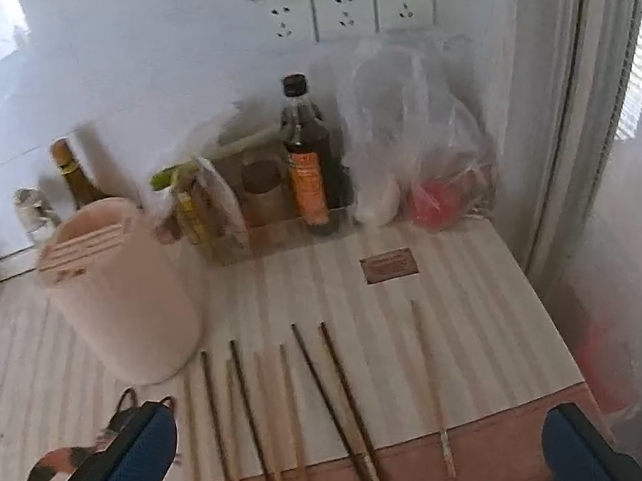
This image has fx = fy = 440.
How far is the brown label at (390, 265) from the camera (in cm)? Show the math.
True size ~ 7.4 cm
Edges: (364, 272), (414, 259)
Apparent size = sqrt((414 - 364)**2 + (272 - 259)**2) = 52 px
Distance = focal length * true size / apparent size = 440 * 7.4 / 52 = 62.6 cm
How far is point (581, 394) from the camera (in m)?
0.463
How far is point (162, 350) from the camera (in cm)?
49.9
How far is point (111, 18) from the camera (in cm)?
45.5
